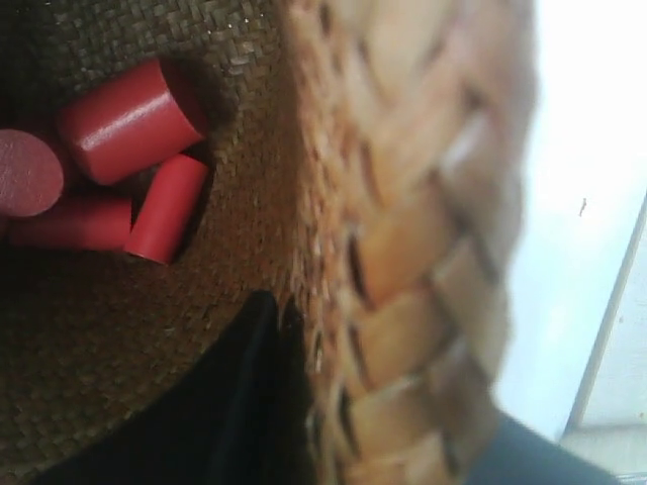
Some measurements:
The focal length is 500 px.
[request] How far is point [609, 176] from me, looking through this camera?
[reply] 36.0 cm
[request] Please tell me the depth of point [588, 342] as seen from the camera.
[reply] 37.3 cm
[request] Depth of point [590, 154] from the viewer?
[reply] 35.4 cm
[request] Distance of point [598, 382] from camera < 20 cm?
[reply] no
